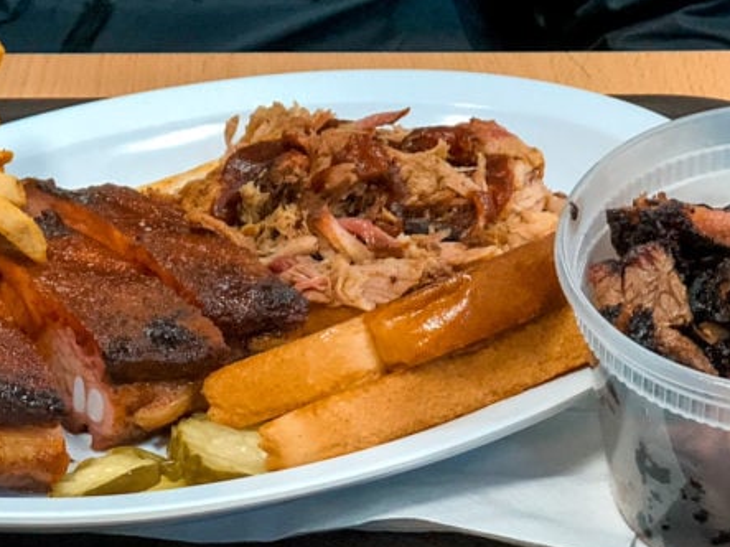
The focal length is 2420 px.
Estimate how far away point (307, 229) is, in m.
0.733
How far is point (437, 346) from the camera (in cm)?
65.8
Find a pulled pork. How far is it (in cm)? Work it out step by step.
Pixel: (369, 198)
Edge pixels: (182, 195), (559, 201)
Size in the image = sqrt((559 - 182)**2 + (201 - 195)**2) = 377 px
Actual size ~ 11.5 cm
Distance from the camera = focal length * actual size / size in the image = 2420 * 11.5 / 377 = 73.8 cm
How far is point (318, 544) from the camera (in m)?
0.638
